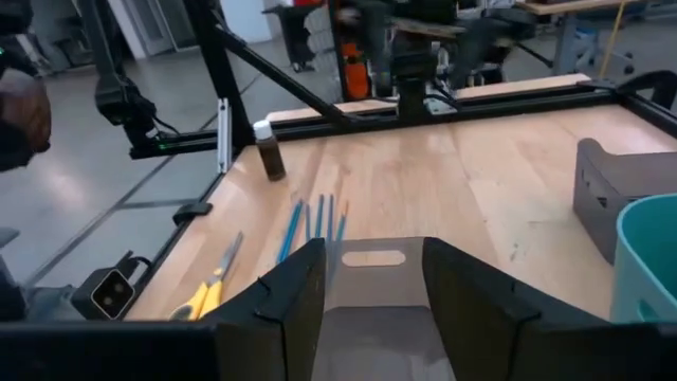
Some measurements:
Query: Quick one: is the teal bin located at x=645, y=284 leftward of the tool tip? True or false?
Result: false
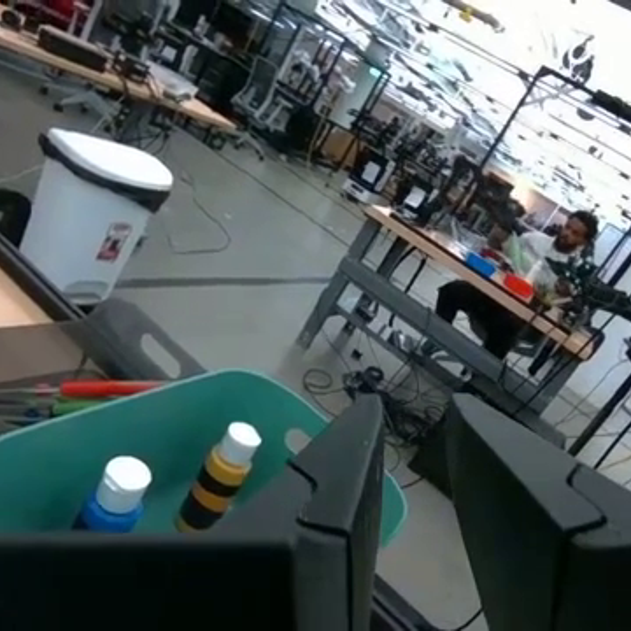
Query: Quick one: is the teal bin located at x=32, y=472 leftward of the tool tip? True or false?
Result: true
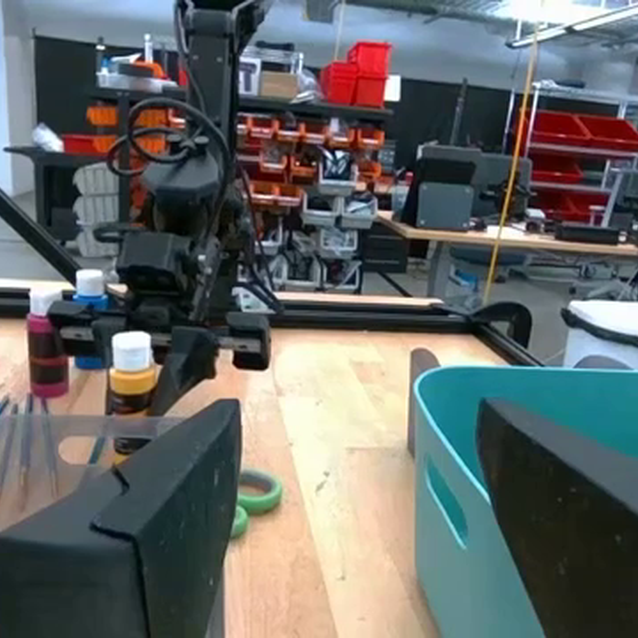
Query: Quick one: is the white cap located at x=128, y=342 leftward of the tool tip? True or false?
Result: true
